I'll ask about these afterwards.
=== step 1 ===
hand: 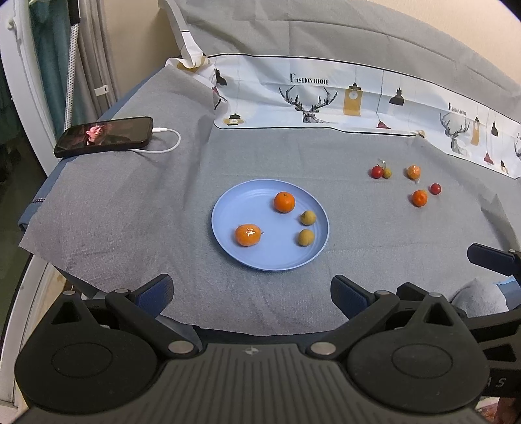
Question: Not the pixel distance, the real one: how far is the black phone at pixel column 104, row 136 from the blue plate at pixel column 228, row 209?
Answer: 9.6 in.

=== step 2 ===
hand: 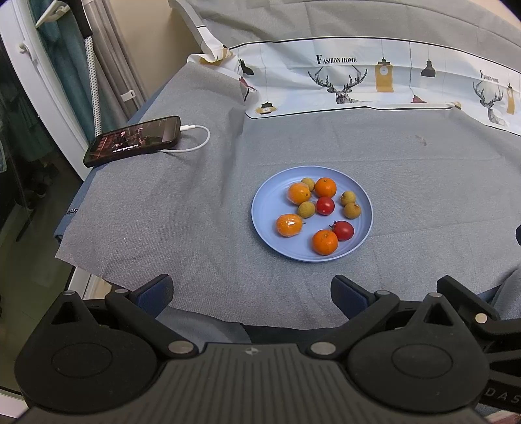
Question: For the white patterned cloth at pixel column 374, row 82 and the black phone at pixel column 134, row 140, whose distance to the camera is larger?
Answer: The white patterned cloth.

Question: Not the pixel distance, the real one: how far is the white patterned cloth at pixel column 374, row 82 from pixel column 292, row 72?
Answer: 10.4 in.

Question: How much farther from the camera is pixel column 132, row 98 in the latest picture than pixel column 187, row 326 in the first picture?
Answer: 16.7 in.

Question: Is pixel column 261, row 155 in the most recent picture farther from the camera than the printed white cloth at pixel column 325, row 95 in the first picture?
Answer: No.

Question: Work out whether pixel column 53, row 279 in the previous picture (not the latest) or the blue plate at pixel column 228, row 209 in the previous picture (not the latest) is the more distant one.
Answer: Pixel column 53, row 279 in the previous picture (not the latest).

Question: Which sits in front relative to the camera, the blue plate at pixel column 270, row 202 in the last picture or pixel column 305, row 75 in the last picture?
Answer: The blue plate at pixel column 270, row 202 in the last picture.

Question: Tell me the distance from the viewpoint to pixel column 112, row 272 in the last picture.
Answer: 8.6 in.

